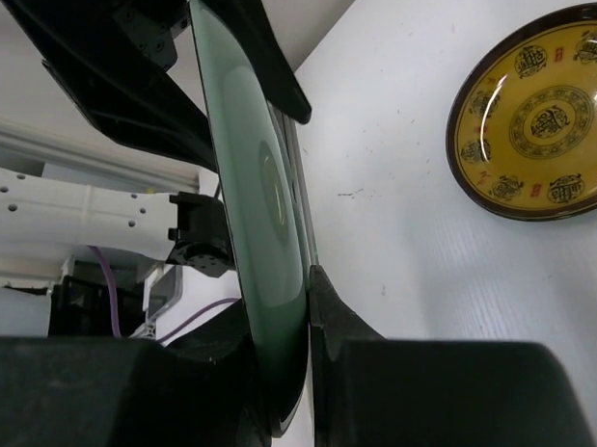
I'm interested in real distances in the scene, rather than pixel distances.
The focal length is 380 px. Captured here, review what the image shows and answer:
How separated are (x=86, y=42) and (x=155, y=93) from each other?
27 mm

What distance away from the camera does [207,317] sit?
65.2cm

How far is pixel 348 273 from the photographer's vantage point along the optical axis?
0.408 meters

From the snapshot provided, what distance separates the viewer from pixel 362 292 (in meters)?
0.386

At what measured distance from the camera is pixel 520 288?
0.869ft

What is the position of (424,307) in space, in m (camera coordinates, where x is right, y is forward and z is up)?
(0.109, 0.324, -0.073)

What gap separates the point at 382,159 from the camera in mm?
404

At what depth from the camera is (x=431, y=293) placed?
321mm

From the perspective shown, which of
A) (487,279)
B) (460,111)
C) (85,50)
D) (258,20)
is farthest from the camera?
(460,111)

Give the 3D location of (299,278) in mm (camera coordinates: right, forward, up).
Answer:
(0, 100, -15)

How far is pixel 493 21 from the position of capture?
329 millimetres

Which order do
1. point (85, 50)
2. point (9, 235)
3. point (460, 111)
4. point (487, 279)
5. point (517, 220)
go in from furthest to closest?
point (9, 235) > point (460, 111) > point (487, 279) > point (517, 220) > point (85, 50)

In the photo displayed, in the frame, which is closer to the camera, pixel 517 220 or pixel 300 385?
pixel 300 385

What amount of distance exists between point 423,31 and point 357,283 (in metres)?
0.276

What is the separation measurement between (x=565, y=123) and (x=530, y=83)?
0.145ft

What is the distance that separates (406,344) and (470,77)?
0.331 metres

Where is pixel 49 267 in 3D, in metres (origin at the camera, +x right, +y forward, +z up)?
(-1.779, 2.740, -0.314)

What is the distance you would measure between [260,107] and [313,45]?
551mm

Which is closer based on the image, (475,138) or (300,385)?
(300,385)

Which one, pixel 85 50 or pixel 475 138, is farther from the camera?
pixel 475 138

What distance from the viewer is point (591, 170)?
232 millimetres

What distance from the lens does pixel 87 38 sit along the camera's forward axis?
0.131 metres

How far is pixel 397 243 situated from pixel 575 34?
0.686 feet
